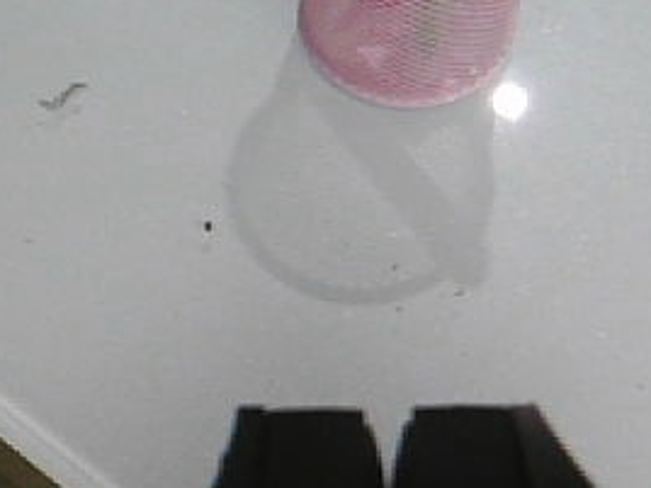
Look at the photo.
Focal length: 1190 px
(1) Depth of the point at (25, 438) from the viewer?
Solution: 378 millimeters
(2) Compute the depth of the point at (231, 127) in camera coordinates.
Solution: 424 millimeters
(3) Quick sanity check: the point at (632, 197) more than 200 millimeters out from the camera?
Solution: Yes
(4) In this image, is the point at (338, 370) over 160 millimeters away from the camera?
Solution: Yes
